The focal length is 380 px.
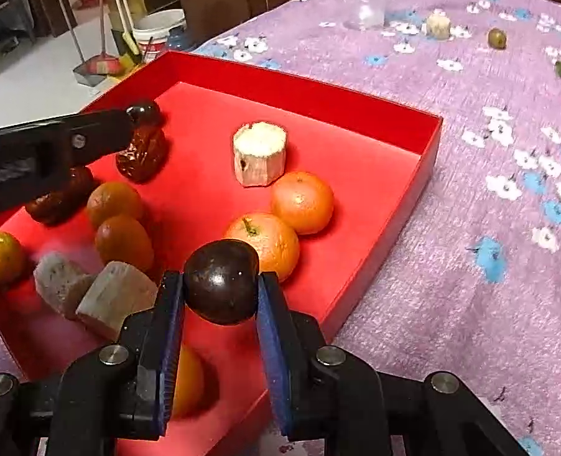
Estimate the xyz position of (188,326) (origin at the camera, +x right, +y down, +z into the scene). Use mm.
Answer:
(-43, 48, 175)

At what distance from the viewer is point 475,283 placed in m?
0.183

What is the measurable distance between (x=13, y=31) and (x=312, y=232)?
4.265 m

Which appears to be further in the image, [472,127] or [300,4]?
[300,4]

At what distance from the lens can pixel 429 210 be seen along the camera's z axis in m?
0.219

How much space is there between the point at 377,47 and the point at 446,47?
8.2cm

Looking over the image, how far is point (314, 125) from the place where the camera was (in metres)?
0.254

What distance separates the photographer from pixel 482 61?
0.336 meters

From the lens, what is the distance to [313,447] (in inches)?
5.57

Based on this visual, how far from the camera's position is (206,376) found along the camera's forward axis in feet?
0.524

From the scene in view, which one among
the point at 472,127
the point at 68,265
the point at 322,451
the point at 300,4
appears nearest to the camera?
the point at 322,451

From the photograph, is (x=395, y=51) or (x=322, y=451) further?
(x=395, y=51)

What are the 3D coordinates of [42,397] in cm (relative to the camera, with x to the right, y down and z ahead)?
(-4.9, 3.9, 6.5)

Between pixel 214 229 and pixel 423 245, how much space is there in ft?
0.385

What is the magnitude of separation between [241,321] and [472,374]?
0.116 meters

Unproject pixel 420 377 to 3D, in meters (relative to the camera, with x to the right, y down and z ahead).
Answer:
(0.065, 0.068, 0.157)

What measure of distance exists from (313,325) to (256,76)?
209mm

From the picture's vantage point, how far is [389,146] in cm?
23.2

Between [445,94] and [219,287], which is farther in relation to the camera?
[445,94]

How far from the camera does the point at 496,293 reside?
0.584 ft

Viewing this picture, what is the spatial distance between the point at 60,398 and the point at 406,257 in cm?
17.8

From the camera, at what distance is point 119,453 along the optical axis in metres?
0.136

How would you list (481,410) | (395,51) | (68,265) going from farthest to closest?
(395,51) > (68,265) > (481,410)
